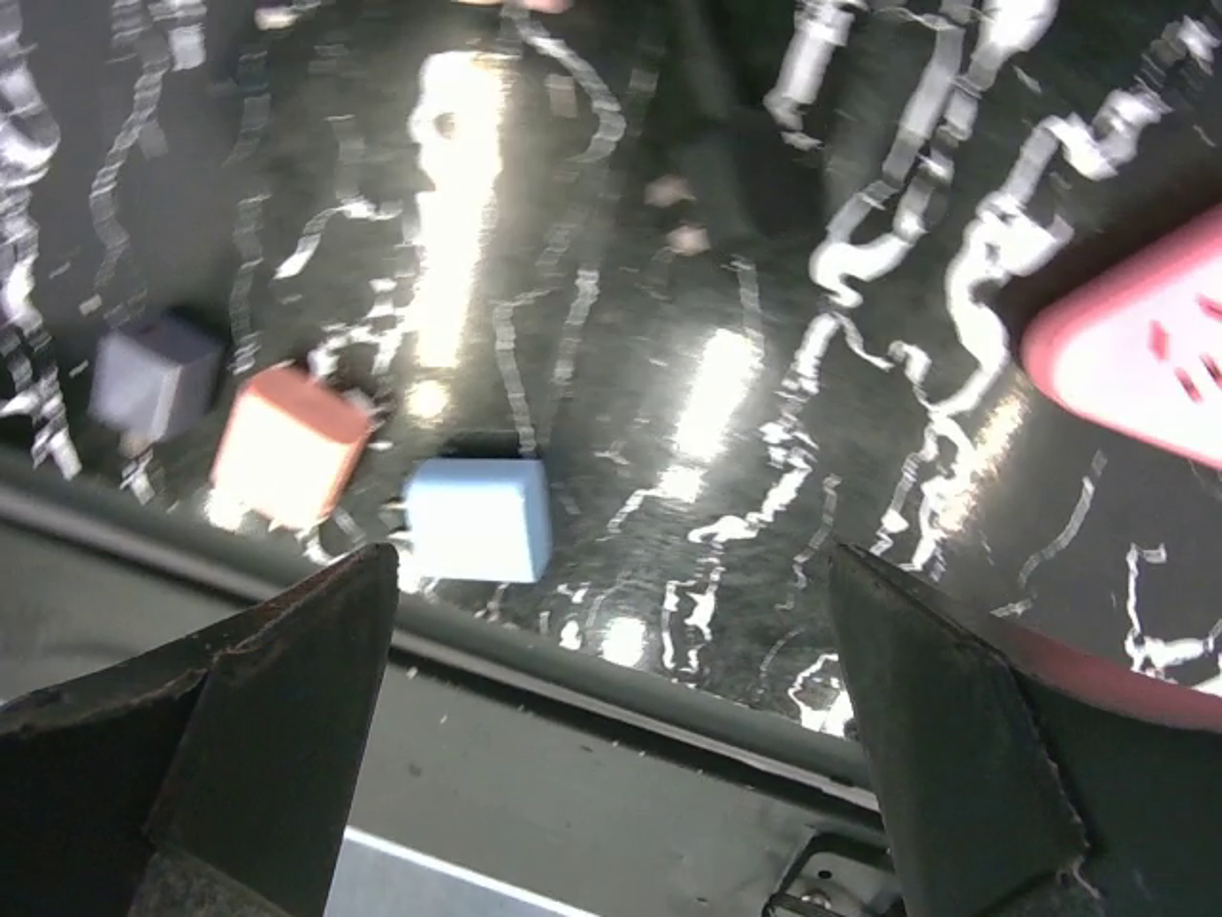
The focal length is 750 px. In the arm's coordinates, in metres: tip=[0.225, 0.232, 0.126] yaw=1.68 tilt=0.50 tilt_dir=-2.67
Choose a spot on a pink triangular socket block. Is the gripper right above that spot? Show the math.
Pink triangular socket block: pixel (1127, 352)
Spot straight below the gripper: (678, 387)
Error right in the image ≈ 0.121 m
Error up in the image ≈ 0.026 m
Image right, in the arm's axes = (cos(yaw), sin(yaw)) = (cos(1.68), sin(1.68)) = (-0.109, 0.994)
Image up, in the arm's axes = (-sin(yaw), cos(yaw)) = (-0.994, -0.109)
Move = error right × image right + error up × image up = 0.121 × (-0.109, 0.994) + 0.026 × (-0.994, -0.109) = (-0.039, 0.117) m
Goal = tip + move = (0.225, 0.232) + (-0.039, 0.117) = (0.186, 0.349) m
Distance to move = √((-0.039)² + 0.117²) = 0.123 m
Lined up (within 0.02 m)? 0.123 ≥ 0.02, so no
